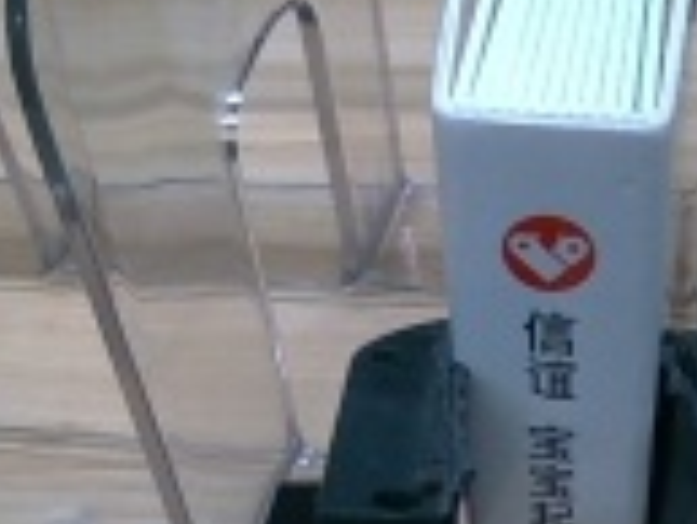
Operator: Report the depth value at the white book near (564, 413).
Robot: 0.09 m
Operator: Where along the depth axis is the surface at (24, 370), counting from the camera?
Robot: 0.28 m
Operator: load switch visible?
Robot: no
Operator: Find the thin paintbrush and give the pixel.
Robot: thin paintbrush not found
